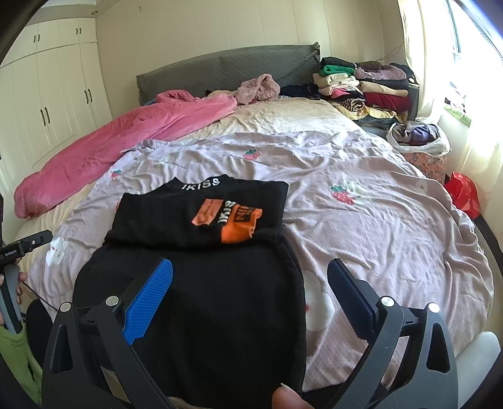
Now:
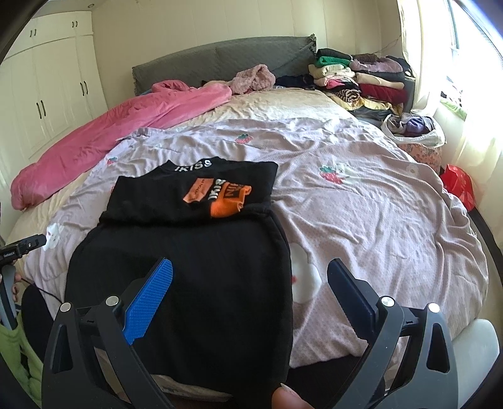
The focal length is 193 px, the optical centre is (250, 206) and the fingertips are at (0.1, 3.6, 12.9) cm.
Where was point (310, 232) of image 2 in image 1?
[323, 259]
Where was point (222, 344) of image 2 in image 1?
[235, 371]
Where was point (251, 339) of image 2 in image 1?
[265, 367]
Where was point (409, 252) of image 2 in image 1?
[419, 274]
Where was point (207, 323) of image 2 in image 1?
[220, 351]
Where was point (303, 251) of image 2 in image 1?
[316, 279]
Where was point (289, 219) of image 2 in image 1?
[301, 246]
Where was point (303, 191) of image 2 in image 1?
[314, 213]
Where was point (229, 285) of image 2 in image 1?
[242, 314]
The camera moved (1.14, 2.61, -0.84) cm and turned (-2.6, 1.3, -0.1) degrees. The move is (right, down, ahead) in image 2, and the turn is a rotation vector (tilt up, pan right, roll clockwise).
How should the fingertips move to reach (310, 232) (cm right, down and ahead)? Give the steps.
Match in image 1: (323, 259)
Lens distortion: too large to triangulate
Depth by eye: about 27.0 cm
Right of the camera: about 8.7 cm
Down from the camera: about 3.8 cm
From the fingertips = (right, down, depth) - fingertips = (8.7, 3.8, 27.0) - (0.1, 3.6, 12.9) = (8.6, 0.2, 14.1) cm
Between the fingers? no
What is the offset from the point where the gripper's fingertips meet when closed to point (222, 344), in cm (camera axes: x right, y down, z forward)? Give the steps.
Match in image 1: (235, 371)
Lens distortion: too large to triangulate
Depth by eye: about 17.4 cm
Right of the camera: about -3.2 cm
Down from the camera: about 15.5 cm
From the fingertips = (right, down, depth) - fingertips = (-3.2, 15.5, 17.4) - (0.1, 3.6, 12.9) = (-3.3, 11.9, 4.5) cm
Between the fingers? no
